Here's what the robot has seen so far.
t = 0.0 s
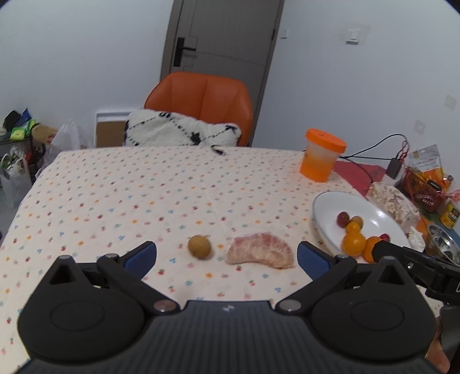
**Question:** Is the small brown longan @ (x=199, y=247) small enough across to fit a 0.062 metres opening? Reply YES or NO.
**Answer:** YES

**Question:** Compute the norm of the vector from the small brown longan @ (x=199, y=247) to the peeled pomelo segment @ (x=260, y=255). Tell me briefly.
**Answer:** Roughly 0.073 metres.

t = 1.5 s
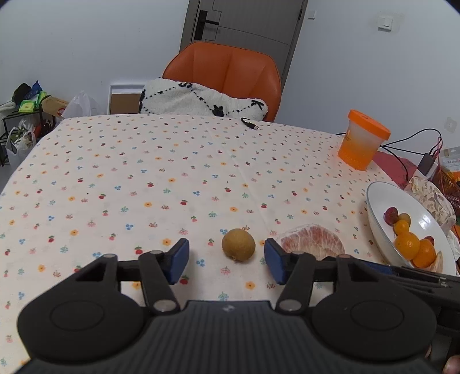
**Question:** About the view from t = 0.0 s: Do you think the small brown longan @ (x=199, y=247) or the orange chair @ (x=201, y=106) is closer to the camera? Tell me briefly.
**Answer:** The closer one is the small brown longan.

